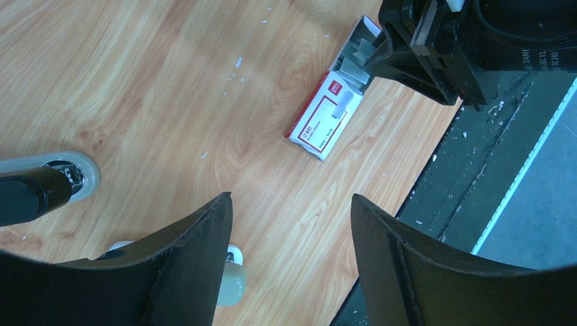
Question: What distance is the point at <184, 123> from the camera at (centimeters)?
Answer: approximately 23.0 cm

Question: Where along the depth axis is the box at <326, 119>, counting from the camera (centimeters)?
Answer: approximately 25.1 cm

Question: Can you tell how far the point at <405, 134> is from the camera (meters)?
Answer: approximately 0.292 m

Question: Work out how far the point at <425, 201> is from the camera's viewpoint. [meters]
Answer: approximately 0.313 m

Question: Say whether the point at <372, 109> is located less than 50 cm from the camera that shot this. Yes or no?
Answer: yes

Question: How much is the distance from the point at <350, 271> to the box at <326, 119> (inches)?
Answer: approximately 6.4 in

